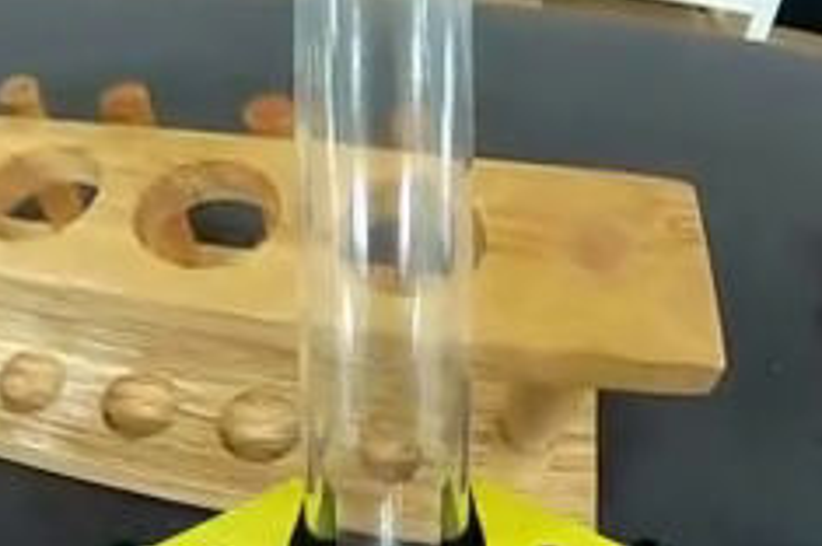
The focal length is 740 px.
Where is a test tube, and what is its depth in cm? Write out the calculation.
Pixel: (379, 99)
Opposite edges: (305, 338), (466, 334)
Size in the image = √((466 − 305)² + (338 − 334)²) = 161 px
Real size ≈ 2.0 cm
Distance = focal length × real size ÷ size in the image = 740 × 2.0 ÷ 161 = 9.2 cm
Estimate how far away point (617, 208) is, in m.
0.106
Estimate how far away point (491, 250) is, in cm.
10.0
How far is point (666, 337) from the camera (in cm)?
9.2
